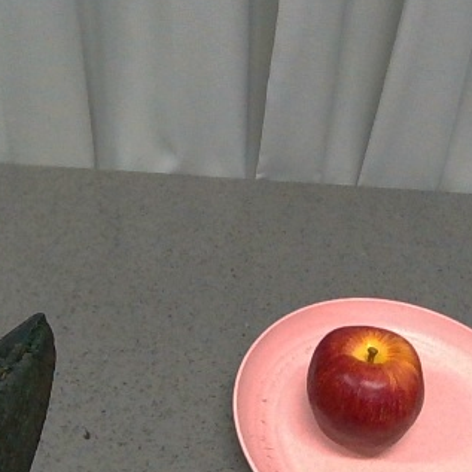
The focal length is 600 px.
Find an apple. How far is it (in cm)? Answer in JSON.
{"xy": [364, 378], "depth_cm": 37.5}
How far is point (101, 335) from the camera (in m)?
0.492
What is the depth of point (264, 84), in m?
0.680
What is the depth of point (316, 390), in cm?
39.1
